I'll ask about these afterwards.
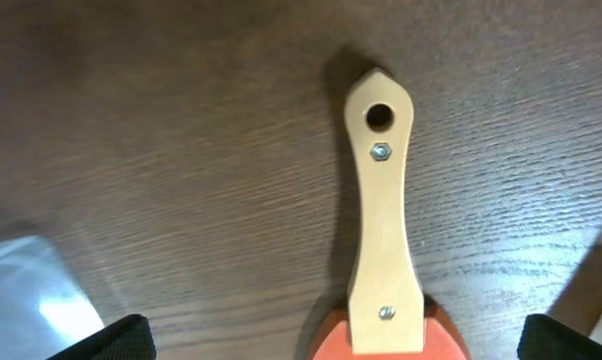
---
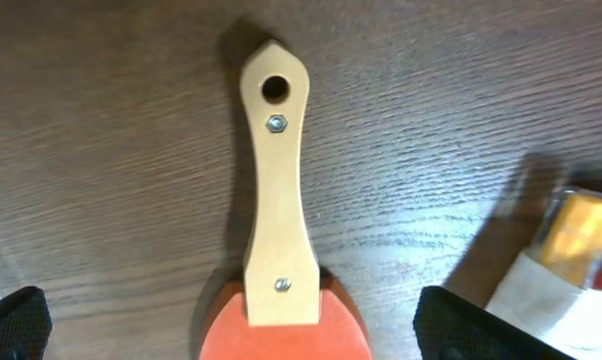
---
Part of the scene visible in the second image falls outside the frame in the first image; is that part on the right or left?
right
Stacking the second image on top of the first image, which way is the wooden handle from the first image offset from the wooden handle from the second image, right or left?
right
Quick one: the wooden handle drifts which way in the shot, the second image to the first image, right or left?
right
